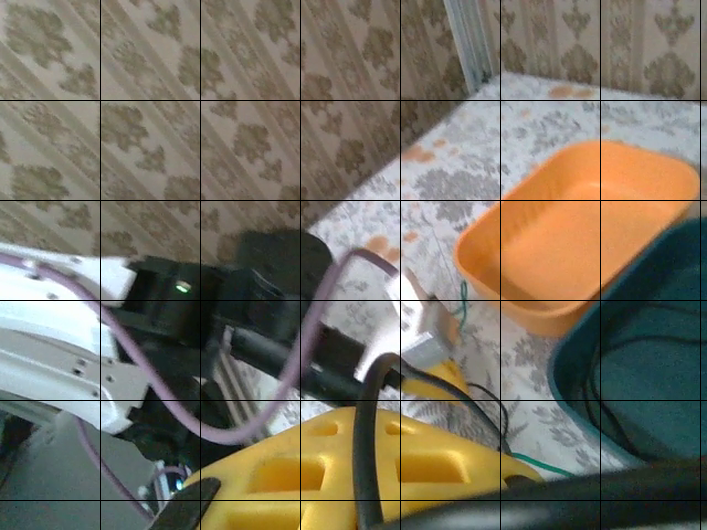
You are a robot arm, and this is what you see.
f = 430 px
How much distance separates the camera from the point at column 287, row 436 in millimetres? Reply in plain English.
About 76 mm from the camera.
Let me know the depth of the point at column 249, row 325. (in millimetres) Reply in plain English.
Somewhere near 299 mm.
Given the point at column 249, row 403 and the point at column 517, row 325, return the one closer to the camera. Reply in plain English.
The point at column 517, row 325 sits closer.
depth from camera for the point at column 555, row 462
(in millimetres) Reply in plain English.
Estimated at 379 mm.
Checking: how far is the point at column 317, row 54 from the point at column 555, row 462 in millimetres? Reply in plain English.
approx 663 mm
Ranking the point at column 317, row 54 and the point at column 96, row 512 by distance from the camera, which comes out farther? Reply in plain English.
The point at column 317, row 54 is deeper.
